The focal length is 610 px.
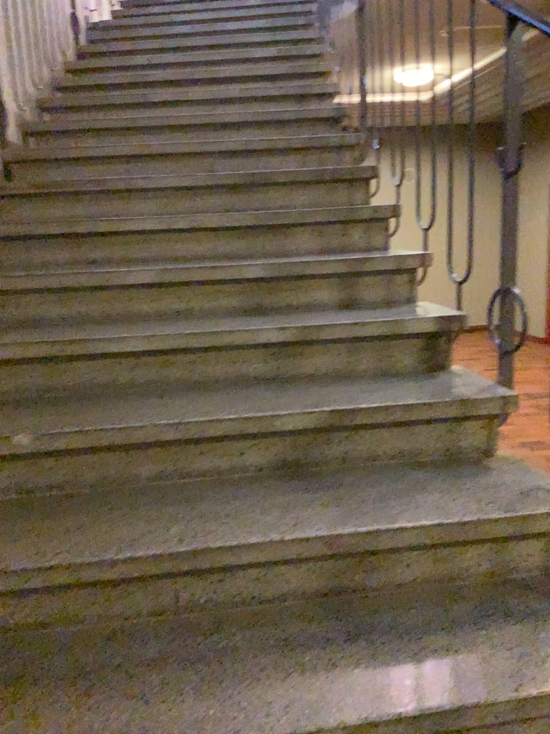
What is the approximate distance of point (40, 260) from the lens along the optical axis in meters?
2.10

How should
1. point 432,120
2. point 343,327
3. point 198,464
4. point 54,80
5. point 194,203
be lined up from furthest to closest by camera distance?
point 54,80, point 194,203, point 432,120, point 343,327, point 198,464

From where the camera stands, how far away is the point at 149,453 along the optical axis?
151 centimetres

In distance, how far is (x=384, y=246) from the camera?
2.27 m

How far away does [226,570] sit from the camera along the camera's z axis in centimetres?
127

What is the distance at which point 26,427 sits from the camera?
1.50 meters

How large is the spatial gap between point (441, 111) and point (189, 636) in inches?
67.4

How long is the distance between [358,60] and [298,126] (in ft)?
1.30

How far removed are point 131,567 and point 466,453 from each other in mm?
873

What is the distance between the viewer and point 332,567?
4.23ft

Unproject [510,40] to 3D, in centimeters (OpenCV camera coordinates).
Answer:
(58, -78, 150)

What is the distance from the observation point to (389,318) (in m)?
1.87

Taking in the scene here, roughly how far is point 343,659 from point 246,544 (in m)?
0.28

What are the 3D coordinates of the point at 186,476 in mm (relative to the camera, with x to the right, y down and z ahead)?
(-215, 287, 1495)

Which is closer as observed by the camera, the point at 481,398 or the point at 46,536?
the point at 46,536

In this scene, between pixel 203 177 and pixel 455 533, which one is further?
pixel 203 177

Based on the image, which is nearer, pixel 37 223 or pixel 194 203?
pixel 37 223

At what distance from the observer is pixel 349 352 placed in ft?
5.93

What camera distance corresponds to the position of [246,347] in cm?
179

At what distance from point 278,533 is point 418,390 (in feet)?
1.96

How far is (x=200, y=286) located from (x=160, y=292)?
144 mm

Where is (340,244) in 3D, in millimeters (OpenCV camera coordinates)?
(254, -436, 2311)

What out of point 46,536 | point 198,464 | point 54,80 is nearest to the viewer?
point 46,536
